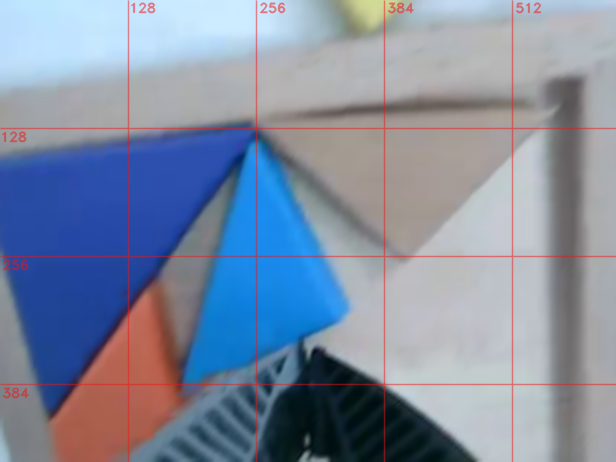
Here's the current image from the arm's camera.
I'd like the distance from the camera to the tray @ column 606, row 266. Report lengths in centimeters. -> 11.2 cm.
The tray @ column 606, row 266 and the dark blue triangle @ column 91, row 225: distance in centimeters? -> 8.6 cm.
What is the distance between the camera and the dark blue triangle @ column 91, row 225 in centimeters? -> 11.3 cm.
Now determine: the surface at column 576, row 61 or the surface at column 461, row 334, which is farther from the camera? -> The surface at column 461, row 334.
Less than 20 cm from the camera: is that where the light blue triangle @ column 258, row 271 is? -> Yes.
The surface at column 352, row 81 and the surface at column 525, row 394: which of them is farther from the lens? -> The surface at column 525, row 394.
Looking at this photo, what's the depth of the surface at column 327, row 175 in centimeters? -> 10.7 cm.
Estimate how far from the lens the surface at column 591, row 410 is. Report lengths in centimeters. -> 12.1 cm.
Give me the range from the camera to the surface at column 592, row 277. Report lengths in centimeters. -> 11.3 cm.
